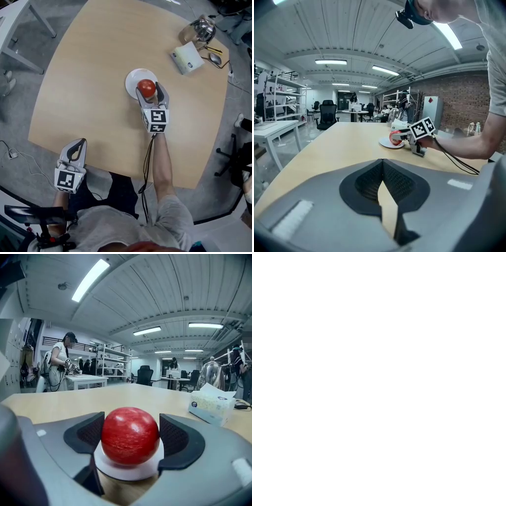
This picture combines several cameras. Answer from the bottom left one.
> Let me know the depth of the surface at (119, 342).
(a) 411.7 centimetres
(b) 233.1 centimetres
a
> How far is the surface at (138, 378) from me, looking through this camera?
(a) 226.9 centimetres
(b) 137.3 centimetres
a
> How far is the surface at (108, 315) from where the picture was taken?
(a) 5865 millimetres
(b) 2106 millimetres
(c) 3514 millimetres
b
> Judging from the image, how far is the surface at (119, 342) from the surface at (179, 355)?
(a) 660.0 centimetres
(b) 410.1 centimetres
b
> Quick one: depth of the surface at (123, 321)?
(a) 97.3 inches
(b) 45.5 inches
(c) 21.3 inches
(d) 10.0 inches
a
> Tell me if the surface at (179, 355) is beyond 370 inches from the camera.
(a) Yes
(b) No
b
